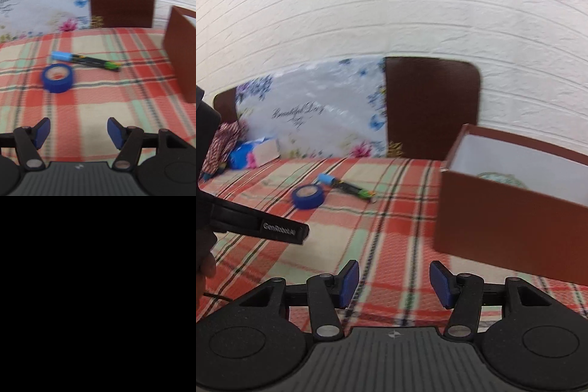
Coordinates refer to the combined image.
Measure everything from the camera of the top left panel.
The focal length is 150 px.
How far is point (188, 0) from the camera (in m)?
0.374
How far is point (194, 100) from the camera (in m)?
0.199
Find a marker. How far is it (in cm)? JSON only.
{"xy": [84, 59], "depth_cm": 28.7}
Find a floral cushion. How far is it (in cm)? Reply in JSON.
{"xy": [16, 0], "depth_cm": 35.0}
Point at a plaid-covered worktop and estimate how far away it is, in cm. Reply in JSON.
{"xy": [92, 108], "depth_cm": 21.8}
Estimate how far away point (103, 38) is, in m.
0.363
